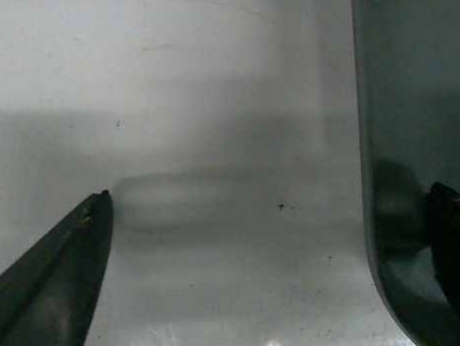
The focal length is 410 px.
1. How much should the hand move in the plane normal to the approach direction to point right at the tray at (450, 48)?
5.3 cm to the right, 3.0 cm up
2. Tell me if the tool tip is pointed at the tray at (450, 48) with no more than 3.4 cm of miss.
no
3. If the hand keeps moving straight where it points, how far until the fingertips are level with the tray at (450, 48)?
3.0 cm
